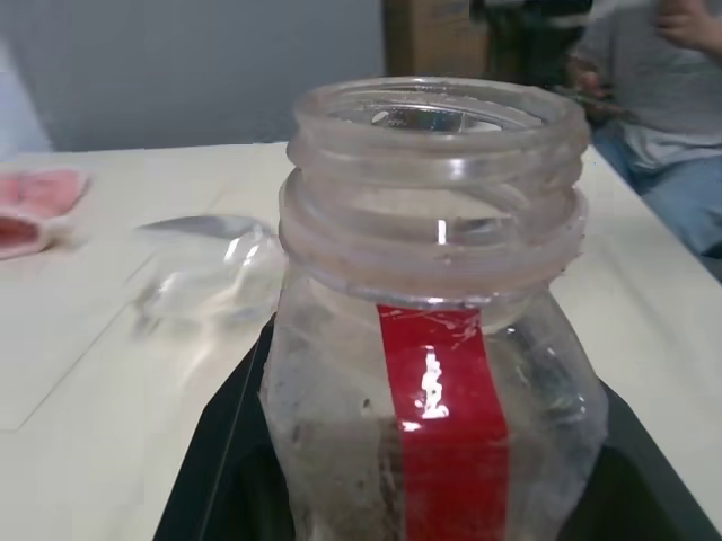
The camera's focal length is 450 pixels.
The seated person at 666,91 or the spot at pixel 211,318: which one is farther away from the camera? I think the seated person at 666,91.
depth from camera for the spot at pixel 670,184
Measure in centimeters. Roughly 92.9 centimeters.
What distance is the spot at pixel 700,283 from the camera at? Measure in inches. Approximately 11.5 inches.
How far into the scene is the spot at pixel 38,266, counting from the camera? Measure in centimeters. The spot at pixel 38,266 sits about 38.1 centimeters away.
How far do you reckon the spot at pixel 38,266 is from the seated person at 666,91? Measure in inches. Estimated: 44.2 inches.
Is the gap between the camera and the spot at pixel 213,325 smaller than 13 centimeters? No
